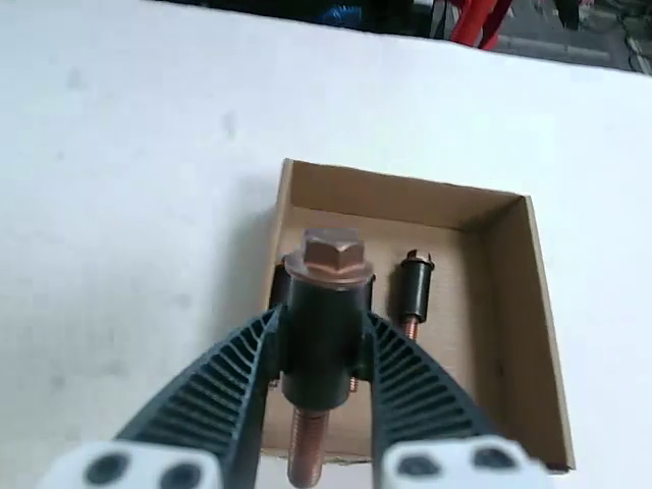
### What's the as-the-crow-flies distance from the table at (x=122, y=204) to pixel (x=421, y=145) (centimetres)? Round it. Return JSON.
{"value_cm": 21}

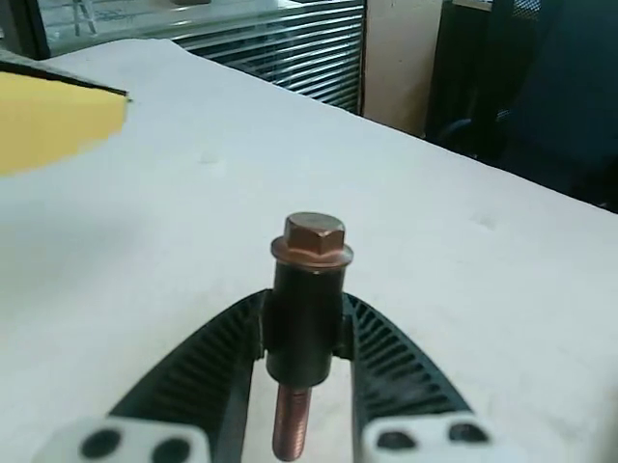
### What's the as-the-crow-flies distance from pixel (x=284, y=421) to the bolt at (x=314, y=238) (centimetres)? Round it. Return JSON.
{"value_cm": 6}

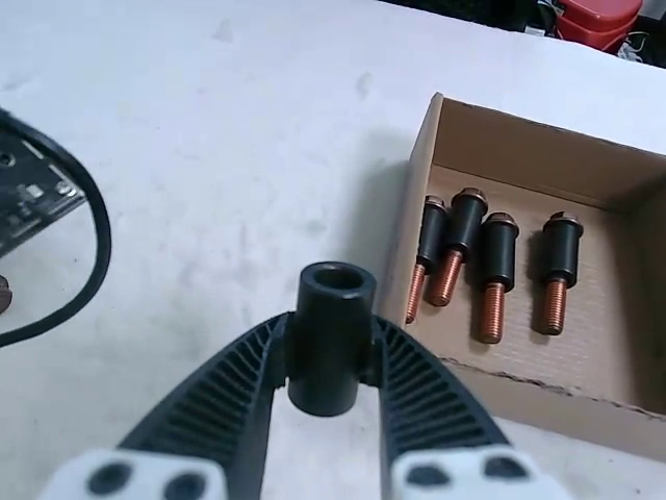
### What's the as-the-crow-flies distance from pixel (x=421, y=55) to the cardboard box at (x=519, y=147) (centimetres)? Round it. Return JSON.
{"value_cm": 14}

